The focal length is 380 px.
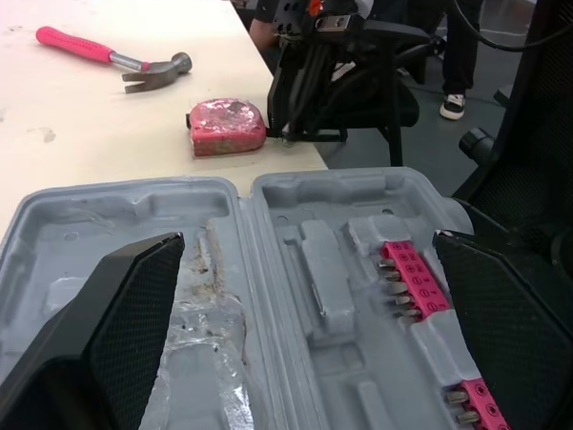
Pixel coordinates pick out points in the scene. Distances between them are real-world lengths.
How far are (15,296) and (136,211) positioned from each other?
2.94 inches

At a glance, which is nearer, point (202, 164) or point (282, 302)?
point (282, 302)

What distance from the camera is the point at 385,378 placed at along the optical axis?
0.587 feet

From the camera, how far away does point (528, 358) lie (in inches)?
2.60

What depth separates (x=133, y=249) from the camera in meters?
0.080

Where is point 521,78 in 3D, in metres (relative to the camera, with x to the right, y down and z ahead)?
(0.331, -0.193, 0.525)

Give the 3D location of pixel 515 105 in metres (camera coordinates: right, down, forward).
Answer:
(0.338, -0.162, 0.551)

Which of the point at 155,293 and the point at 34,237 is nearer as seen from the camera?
the point at 155,293

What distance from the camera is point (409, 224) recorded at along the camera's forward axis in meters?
0.243

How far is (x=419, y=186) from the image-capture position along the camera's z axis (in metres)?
0.247

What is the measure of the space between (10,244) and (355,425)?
188 mm

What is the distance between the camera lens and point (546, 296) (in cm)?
6.5

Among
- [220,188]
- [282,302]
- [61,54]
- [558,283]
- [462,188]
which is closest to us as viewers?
[558,283]

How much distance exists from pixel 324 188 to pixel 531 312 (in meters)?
0.184

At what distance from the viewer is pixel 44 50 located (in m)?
0.414

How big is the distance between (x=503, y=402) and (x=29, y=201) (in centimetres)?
23.4

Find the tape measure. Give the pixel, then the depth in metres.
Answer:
(228, 125), 0.291 metres

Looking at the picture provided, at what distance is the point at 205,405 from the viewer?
15.5cm
